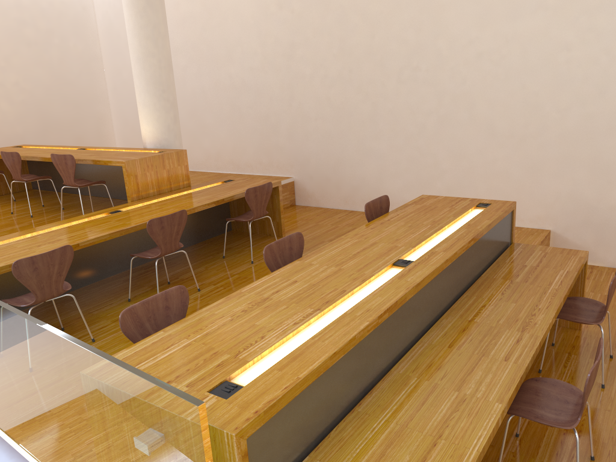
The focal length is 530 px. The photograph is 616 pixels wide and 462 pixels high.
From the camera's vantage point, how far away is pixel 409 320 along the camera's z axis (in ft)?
8.59

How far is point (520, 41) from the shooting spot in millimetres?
5046

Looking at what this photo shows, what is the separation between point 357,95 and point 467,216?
282 centimetres

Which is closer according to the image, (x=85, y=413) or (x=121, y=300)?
(x=85, y=413)

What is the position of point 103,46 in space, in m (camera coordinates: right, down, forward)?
(-3.25, -2.93, 8.48)

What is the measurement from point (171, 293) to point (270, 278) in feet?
1.76

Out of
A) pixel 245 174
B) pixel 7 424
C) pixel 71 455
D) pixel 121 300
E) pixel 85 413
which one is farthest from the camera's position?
pixel 245 174

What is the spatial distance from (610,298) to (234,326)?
2.30 meters

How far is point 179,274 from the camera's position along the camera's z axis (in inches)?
187

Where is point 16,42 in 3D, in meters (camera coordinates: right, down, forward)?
(-4.08, -2.64, 7.46)

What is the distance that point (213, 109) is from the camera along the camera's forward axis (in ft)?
24.6

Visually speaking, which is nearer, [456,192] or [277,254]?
[277,254]

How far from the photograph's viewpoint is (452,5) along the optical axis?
5.31m

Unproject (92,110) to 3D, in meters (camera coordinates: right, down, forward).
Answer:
(-3.44, -1.93, 8.54)

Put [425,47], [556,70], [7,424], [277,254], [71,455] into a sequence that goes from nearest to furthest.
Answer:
[71,455] < [7,424] < [277,254] < [556,70] < [425,47]

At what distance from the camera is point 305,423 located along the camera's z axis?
1.92 metres

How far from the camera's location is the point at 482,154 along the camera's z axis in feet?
18.1

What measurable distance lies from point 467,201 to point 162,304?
2.63m

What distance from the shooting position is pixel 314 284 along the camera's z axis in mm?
2687

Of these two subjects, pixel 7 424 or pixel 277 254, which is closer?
pixel 7 424

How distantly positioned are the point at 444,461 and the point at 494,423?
1.01 feet

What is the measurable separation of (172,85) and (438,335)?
4266 millimetres

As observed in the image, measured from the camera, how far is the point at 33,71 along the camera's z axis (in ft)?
25.3
